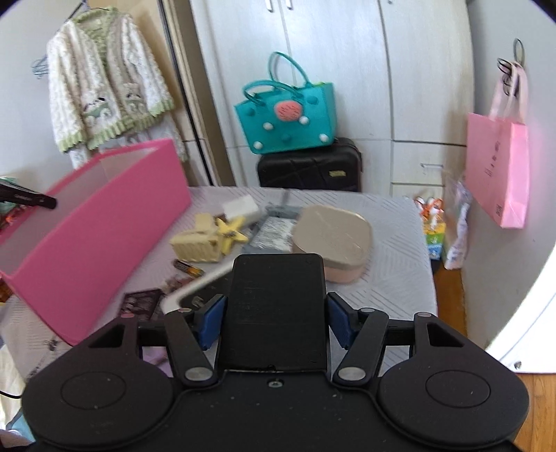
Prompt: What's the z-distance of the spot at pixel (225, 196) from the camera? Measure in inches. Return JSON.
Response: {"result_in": 15.2}

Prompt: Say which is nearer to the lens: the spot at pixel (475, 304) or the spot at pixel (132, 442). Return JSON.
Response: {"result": "spot at pixel (132, 442)"}

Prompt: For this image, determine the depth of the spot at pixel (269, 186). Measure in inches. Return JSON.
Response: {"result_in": 35.4}

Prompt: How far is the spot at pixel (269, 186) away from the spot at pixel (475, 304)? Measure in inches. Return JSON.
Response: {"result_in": 34.5}

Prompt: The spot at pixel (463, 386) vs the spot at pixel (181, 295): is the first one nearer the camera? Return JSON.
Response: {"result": true}

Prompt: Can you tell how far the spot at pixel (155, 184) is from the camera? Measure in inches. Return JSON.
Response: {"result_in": 12.1}

